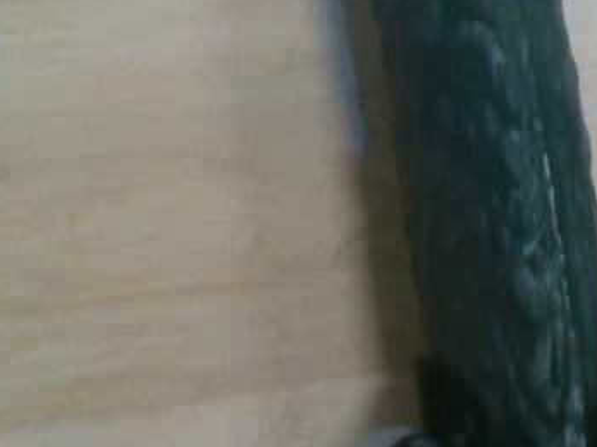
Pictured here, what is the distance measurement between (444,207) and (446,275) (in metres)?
0.01

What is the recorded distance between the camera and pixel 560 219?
0.17 metres

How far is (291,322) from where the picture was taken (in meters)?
0.21

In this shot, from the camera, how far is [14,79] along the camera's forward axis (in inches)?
8.98

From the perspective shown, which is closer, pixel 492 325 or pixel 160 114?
pixel 492 325

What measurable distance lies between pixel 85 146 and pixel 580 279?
0.359 feet

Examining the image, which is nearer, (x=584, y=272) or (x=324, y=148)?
(x=584, y=272)

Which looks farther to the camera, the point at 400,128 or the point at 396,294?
the point at 396,294

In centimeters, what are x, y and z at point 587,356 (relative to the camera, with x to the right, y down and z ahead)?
(4.7, 2.2, 16.7)

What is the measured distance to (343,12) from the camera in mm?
236

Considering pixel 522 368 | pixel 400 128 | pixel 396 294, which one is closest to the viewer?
pixel 522 368

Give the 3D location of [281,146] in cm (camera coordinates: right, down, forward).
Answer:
(-0.4, -1.7, 22.6)

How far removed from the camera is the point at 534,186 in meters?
0.17

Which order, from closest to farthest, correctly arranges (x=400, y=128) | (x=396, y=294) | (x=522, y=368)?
(x=522, y=368) → (x=400, y=128) → (x=396, y=294)

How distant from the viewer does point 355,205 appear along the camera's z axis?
222mm

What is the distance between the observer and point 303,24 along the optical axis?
0.23m

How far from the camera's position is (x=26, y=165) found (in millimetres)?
223

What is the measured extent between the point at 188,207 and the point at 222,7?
0.05m

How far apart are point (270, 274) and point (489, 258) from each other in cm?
6.0

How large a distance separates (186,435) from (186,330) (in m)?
0.02

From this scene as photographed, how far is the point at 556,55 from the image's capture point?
0.18 meters

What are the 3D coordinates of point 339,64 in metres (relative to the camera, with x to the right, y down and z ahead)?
(0.009, -0.036, 0.232)

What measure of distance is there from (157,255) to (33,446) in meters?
0.04
